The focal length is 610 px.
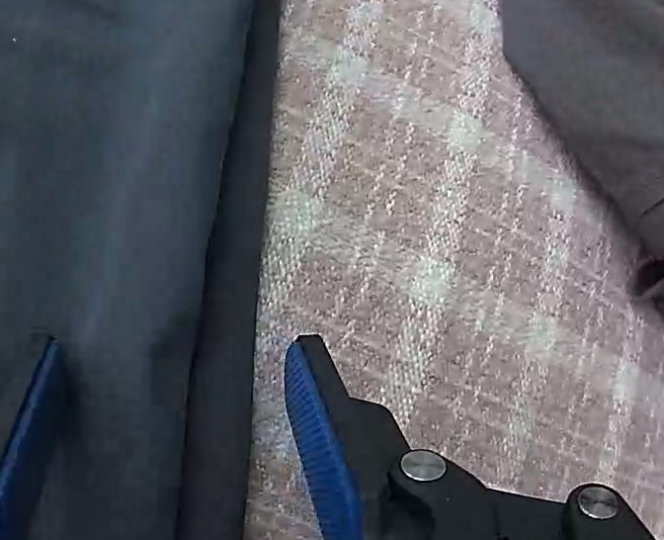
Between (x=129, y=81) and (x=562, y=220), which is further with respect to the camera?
(x=562, y=220)

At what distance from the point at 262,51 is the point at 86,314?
0.283ft

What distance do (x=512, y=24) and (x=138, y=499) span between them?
18.3 cm

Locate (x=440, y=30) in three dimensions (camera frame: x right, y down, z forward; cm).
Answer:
(3.9, -7.6, 18.7)

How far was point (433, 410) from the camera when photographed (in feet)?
0.503

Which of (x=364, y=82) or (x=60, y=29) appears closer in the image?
(x=60, y=29)

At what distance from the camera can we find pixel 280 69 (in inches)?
6.34

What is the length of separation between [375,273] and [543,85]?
8.9 cm

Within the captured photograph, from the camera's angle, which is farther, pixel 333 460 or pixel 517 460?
pixel 517 460

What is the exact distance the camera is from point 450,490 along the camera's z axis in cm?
8.2

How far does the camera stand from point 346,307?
0.495 ft

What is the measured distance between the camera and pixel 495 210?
176mm

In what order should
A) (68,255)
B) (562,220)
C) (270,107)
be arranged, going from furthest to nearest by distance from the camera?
1. (562,220)
2. (270,107)
3. (68,255)

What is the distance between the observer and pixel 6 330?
0.117 meters

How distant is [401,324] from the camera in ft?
0.510

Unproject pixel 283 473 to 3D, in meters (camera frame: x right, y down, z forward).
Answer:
(-0.009, 0.047, 0.136)

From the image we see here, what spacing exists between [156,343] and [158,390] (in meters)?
0.010

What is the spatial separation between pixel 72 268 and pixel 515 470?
0.419ft

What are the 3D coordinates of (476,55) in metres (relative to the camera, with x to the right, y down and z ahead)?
(0.051, -0.068, 0.190)

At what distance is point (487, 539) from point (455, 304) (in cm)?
9.4

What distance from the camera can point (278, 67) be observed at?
0.528 feet

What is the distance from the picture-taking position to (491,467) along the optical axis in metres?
0.156

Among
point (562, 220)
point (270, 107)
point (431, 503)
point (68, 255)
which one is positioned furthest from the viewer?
point (562, 220)
